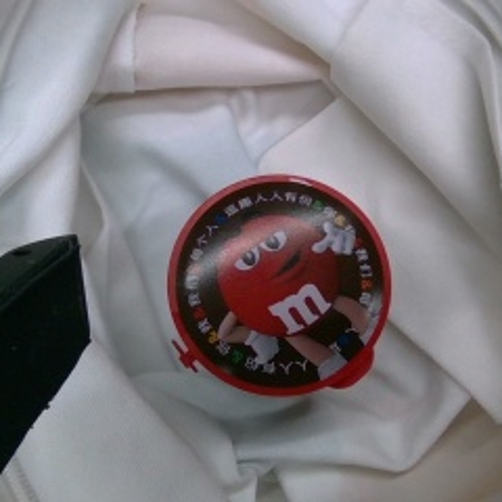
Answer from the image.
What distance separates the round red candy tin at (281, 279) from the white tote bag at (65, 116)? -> about 4.3 inches
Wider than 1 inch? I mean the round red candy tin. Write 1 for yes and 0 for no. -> 1
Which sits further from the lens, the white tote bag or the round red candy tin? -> the white tote bag
